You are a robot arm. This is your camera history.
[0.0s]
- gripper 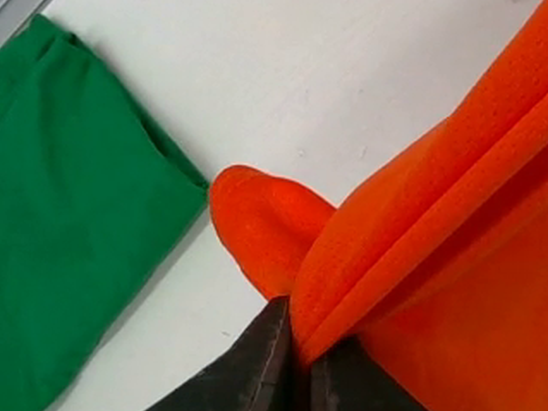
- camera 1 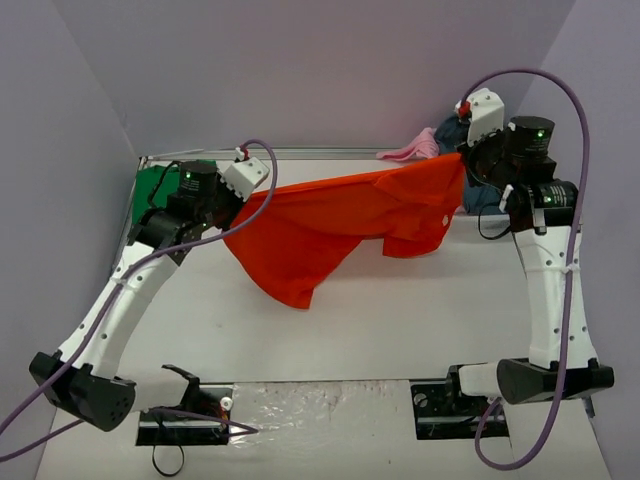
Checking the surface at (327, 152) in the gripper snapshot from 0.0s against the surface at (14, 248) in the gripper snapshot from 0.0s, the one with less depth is the surface at (327, 152) in the gripper snapshot from 0.0s.
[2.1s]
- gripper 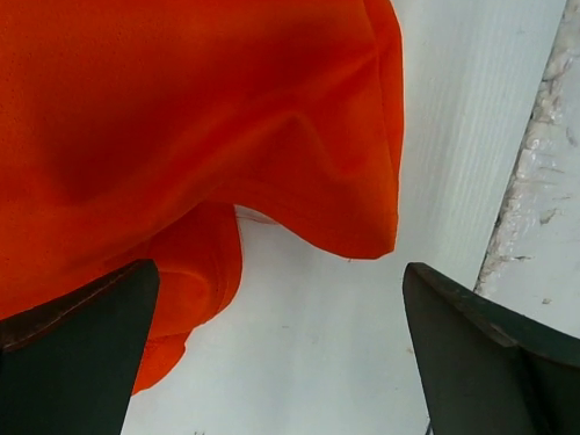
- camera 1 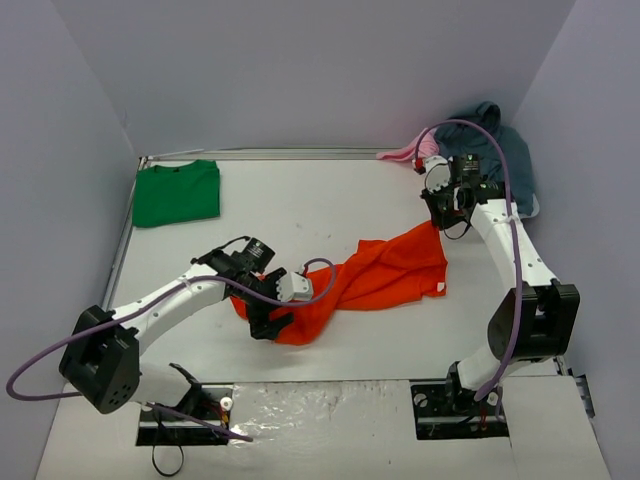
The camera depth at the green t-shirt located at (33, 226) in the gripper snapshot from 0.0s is 521 millimeters.
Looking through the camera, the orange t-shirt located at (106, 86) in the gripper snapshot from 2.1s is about 133 millimeters away.
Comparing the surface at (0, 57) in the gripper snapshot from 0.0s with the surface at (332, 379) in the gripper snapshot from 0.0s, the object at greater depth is the surface at (0, 57) in the gripper snapshot from 0.0s.
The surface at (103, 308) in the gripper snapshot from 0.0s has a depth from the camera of 488 millimeters.
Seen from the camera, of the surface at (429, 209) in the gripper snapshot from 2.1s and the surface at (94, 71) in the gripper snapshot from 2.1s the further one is the surface at (429, 209) in the gripper snapshot from 2.1s.
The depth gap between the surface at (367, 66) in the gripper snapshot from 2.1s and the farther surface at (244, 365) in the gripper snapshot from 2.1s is 74 millimeters.
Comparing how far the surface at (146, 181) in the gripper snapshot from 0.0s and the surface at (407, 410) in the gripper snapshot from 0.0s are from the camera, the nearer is the surface at (407, 410) in the gripper snapshot from 0.0s.
